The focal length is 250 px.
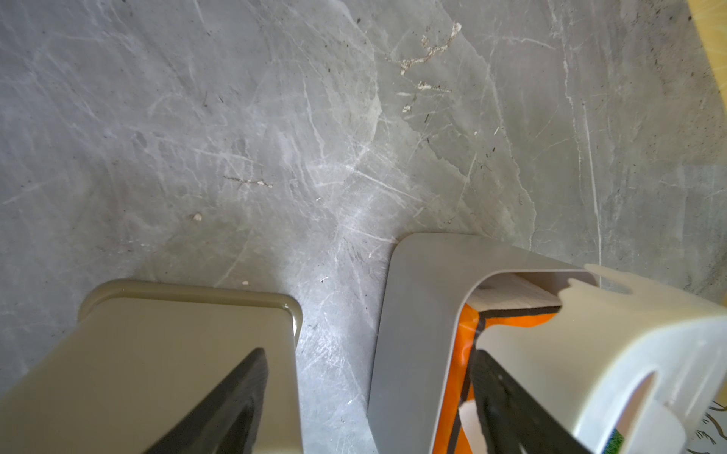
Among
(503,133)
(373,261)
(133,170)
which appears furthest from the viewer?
(503,133)

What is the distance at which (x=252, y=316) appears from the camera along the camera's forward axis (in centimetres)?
16.4

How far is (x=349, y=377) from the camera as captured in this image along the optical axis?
22.0 centimetres

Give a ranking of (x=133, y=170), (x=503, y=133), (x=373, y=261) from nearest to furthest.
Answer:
1. (x=133, y=170)
2. (x=373, y=261)
3. (x=503, y=133)

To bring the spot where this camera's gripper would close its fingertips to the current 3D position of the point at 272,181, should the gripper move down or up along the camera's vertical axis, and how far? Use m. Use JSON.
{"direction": "up", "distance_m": 0.075}

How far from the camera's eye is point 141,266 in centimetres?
15.2

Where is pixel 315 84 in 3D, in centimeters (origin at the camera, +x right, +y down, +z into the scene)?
(-3.2, -8.4, 16.6)

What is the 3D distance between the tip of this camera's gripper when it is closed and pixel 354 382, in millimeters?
153

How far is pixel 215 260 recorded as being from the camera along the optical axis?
0.17 meters

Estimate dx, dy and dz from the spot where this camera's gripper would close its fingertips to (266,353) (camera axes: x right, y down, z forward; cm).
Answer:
(-5.5, 1.8, 4.5)

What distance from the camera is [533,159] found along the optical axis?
0.25m

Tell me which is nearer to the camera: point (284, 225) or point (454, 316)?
point (454, 316)

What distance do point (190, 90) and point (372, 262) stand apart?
158 mm

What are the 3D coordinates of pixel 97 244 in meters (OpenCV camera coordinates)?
(-0.151, 0.013, 0.143)

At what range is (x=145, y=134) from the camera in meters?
0.14

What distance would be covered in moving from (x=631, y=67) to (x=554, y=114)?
121 millimetres

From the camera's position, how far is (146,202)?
147mm

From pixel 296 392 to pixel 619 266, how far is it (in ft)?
1.41

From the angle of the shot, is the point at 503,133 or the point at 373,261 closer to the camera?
the point at 373,261

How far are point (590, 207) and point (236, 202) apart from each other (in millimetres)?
367

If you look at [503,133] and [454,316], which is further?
[503,133]

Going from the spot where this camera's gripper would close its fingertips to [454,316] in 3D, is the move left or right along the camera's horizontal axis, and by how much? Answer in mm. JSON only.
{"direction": "right", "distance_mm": 51}

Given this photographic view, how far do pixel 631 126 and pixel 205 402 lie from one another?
440 millimetres

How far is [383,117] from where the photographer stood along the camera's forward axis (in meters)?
0.19

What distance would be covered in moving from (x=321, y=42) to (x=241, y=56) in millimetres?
50

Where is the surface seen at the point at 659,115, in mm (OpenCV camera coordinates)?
(357, -119, 306)

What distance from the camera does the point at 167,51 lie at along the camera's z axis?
137 millimetres
